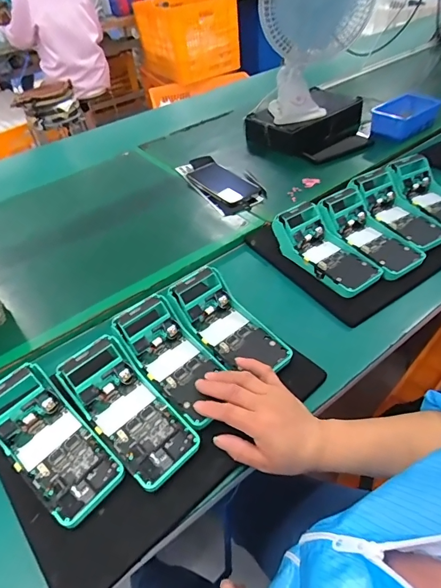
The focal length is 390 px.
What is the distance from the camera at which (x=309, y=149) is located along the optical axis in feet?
2.960

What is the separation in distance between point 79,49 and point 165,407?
225.2 centimetres

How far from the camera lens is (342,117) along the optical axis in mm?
885

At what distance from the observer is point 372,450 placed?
0.394m

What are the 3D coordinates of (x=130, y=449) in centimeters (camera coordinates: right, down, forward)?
(-9.6, 16.5, 41.2)

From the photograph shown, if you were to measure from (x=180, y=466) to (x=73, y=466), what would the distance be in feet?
0.369

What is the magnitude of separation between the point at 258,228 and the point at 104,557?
1.688 feet

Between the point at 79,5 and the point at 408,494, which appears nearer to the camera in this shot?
the point at 408,494

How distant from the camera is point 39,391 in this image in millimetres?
440

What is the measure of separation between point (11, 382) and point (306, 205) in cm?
47.6

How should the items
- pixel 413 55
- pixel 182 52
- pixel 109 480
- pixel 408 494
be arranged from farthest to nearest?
pixel 182 52, pixel 413 55, pixel 109 480, pixel 408 494

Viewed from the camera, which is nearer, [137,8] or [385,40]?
[385,40]

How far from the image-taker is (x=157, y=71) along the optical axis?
257.2 cm

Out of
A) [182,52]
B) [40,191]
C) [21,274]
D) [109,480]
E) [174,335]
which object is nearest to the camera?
[109,480]

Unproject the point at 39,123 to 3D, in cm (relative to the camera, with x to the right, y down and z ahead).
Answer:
(-94.1, -88.8, 202.5)

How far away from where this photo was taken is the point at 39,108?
6.610 feet

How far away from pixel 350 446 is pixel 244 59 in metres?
2.481

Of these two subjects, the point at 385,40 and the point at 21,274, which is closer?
the point at 21,274

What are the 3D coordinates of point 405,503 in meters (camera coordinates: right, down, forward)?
(0.128, 0.145, 0.269)

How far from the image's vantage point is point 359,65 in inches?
47.12

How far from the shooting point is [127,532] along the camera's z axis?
37.2cm

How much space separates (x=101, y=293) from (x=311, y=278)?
1.366ft

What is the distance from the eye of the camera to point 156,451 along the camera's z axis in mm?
409
